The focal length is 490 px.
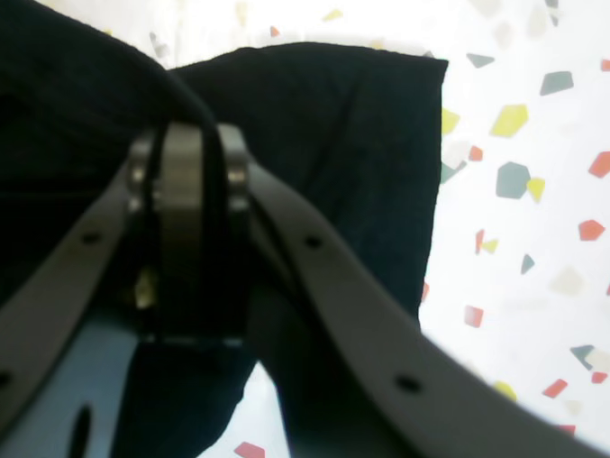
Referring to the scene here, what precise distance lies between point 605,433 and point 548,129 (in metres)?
0.127

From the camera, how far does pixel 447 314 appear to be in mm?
214

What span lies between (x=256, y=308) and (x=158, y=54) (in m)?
0.125

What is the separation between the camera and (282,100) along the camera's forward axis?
17.0 cm

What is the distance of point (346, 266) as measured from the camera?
8.2cm

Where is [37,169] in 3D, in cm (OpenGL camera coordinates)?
(-9.1, 2.0, -15.4)

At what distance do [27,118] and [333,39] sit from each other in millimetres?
114

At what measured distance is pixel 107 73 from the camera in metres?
0.147

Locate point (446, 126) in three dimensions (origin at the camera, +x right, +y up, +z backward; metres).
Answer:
(0.051, 0.039, -0.200)

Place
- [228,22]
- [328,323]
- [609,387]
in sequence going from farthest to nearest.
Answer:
[609,387], [228,22], [328,323]

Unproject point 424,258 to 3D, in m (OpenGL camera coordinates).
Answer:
(0.043, -0.011, -0.201)

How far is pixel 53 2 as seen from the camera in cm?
16.8

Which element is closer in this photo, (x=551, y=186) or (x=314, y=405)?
(x=314, y=405)

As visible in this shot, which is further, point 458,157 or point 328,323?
point 458,157

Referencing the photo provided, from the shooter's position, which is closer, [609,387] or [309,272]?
[309,272]

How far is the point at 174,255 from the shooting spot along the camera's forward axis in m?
0.089

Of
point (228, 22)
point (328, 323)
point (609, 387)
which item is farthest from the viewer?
point (609, 387)

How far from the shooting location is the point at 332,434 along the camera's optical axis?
0.233 ft

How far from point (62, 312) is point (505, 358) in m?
0.195

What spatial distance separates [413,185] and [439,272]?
43 mm

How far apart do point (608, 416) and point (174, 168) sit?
220 millimetres

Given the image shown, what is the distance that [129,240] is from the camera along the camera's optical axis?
8.6 cm

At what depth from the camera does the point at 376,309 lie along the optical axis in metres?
0.074
